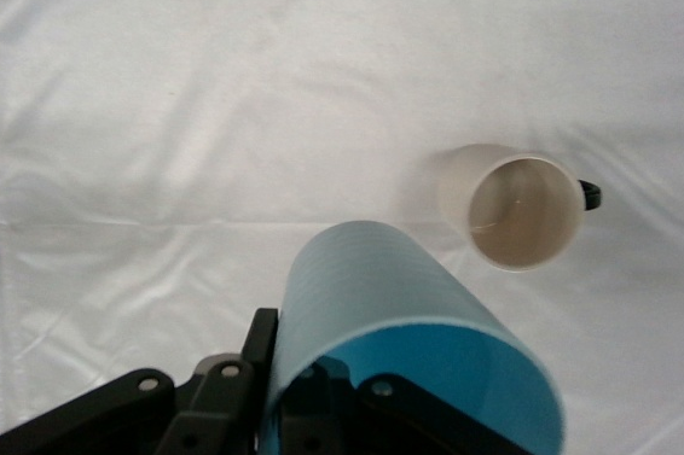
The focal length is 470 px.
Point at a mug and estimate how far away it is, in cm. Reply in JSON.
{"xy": [515, 206], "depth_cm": 42.2}
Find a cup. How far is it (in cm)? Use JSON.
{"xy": [403, 349], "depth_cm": 18.0}
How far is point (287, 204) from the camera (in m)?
0.43
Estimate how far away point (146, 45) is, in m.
0.40
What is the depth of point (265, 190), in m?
0.43
